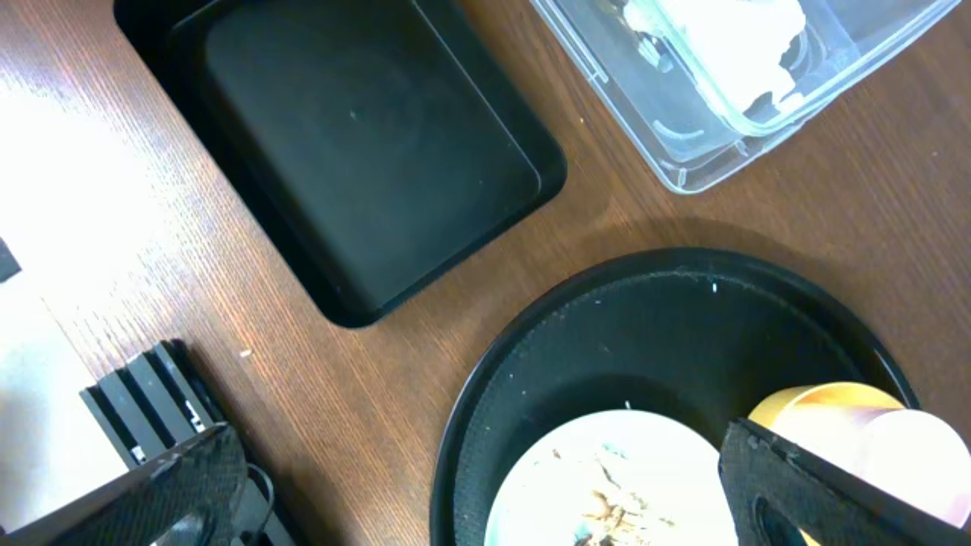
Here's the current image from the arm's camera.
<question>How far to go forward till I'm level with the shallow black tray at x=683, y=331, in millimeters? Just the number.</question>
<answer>239</answer>
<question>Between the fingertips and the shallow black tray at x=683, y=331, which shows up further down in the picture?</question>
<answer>the fingertips</answer>
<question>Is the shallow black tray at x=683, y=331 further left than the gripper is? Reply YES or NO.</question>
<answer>NO</answer>
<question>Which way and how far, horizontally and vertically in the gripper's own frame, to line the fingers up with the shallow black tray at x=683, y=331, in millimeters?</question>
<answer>right: 146, then down: 126</answer>
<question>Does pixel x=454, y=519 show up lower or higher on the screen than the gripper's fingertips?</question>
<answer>lower</answer>
